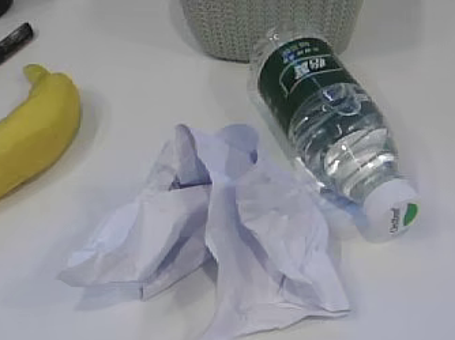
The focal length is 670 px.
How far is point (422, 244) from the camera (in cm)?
41.8
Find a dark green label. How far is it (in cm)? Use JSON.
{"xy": [305, 65], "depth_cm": 43.9}
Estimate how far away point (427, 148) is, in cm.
47.1
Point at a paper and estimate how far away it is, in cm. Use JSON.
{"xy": [217, 204], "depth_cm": 36.0}
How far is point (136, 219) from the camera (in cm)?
36.1
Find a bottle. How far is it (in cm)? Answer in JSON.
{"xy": [335, 129], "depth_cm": 41.5}
